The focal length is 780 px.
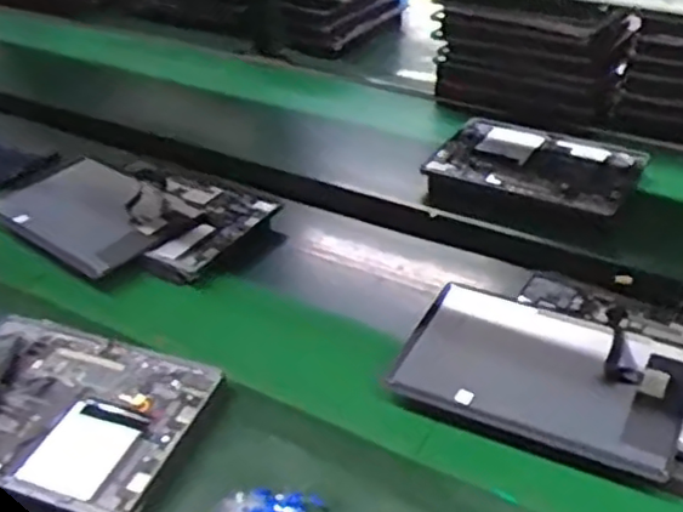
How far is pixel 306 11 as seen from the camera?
4.610ft

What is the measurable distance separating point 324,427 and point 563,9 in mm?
683

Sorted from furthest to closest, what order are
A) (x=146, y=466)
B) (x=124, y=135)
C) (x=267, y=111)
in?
(x=267, y=111), (x=124, y=135), (x=146, y=466)

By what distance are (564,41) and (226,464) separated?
2.485 feet

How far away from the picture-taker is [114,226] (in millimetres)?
961

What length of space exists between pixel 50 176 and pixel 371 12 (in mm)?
687

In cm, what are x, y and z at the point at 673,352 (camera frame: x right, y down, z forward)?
(30.5, 8.8, 69.9)

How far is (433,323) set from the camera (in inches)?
30.06

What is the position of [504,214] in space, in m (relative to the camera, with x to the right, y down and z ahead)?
(0.200, -0.052, 0.949)

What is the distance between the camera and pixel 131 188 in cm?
102.7

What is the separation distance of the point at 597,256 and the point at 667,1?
58.4 centimetres

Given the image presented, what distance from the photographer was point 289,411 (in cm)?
71.5

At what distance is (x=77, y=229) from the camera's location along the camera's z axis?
3.209ft

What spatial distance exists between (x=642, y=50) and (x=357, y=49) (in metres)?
0.560

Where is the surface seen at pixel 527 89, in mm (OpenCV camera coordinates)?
(274, -246, 1135)

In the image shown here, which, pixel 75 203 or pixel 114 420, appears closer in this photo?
pixel 114 420

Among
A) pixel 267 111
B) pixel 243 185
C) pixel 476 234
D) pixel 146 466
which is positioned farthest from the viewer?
pixel 267 111

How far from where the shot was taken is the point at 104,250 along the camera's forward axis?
3.013 feet

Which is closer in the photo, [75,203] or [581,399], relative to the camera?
[581,399]

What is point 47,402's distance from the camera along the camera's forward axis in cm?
73.7

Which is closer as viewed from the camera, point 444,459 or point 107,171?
point 444,459

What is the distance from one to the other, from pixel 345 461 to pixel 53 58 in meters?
1.253

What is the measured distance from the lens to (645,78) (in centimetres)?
105.7
